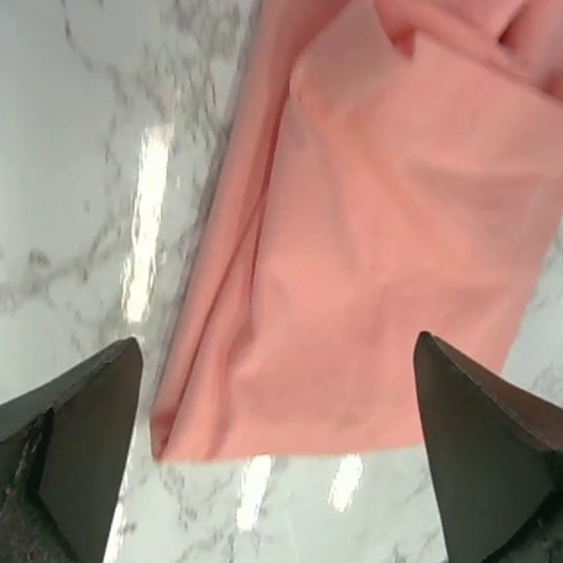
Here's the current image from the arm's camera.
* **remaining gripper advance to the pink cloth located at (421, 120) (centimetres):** 11.8
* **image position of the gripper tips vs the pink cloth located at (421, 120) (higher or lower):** lower
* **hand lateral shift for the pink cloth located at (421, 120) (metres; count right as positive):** 0.059
